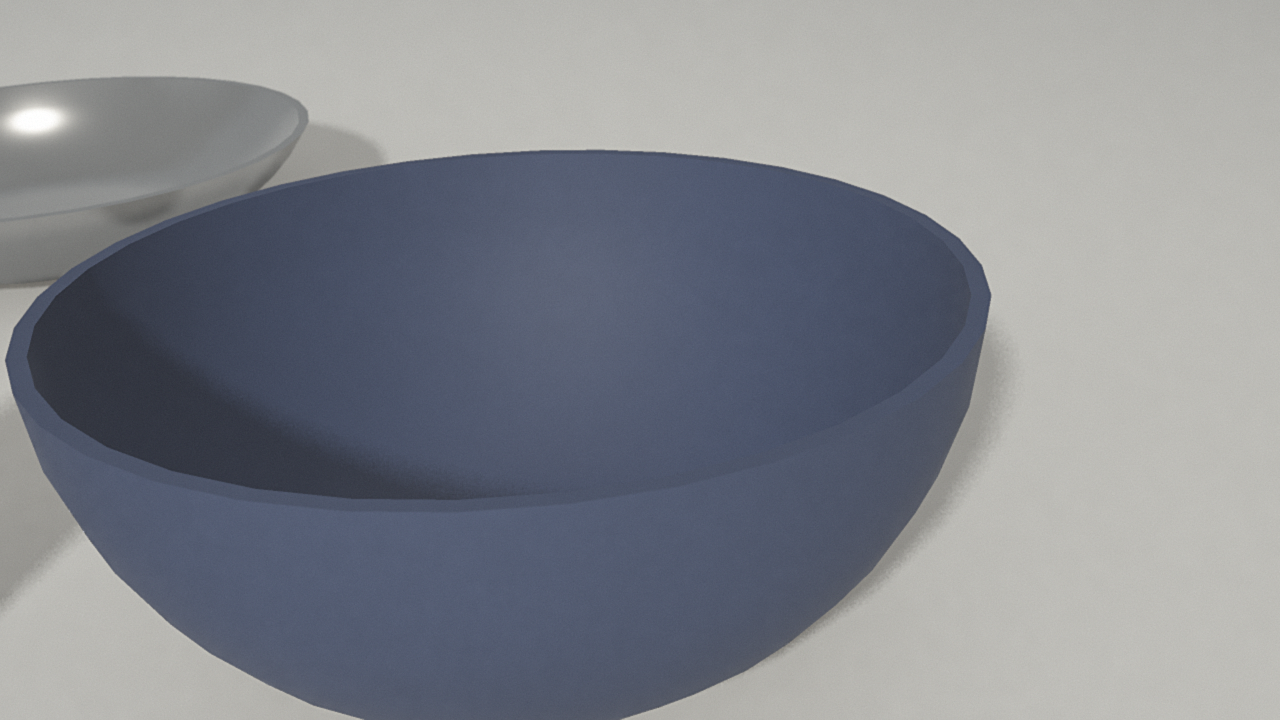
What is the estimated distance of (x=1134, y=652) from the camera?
0.255 metres

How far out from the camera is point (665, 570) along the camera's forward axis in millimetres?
189

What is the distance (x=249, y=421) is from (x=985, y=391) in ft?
0.528

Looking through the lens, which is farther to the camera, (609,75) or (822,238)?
(609,75)

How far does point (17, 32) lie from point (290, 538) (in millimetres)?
670

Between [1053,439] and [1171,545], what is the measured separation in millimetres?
46

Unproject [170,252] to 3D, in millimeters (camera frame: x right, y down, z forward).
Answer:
(-85, -19, 281)

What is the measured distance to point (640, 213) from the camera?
31.5cm

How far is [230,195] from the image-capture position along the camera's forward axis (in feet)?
1.409

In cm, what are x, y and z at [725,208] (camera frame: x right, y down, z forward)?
(1.7, -3.0, 30.7)

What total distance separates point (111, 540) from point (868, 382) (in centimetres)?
13.3

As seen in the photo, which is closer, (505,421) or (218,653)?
(218,653)

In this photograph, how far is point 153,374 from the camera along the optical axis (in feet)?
0.899

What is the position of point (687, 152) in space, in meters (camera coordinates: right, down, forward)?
(0.016, -0.071, 0.533)

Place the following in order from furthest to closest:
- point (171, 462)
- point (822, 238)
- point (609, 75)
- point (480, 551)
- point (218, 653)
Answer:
point (609, 75) > point (822, 238) > point (171, 462) > point (218, 653) > point (480, 551)

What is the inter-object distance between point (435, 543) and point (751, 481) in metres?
0.038

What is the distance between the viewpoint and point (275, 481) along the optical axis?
0.942ft

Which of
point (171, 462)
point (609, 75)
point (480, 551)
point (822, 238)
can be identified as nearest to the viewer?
point (480, 551)

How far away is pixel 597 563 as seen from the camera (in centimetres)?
18.6

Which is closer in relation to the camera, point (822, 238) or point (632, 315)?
point (822, 238)

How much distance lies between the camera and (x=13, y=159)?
0.513m

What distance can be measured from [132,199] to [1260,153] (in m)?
0.350

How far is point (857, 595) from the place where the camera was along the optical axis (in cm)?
27.4
